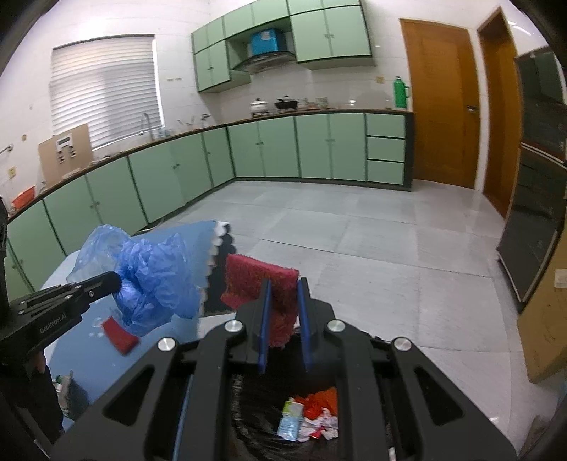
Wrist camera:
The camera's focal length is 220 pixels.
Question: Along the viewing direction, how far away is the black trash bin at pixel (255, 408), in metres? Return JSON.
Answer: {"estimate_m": 0.35}

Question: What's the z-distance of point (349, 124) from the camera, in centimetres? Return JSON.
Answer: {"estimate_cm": 180}

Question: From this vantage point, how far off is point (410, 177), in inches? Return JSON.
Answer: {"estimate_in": 69}

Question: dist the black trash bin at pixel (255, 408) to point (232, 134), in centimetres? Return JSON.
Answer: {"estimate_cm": 269}

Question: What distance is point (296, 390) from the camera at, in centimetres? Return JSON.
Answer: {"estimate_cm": 47}

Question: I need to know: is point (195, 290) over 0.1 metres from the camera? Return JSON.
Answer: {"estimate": true}

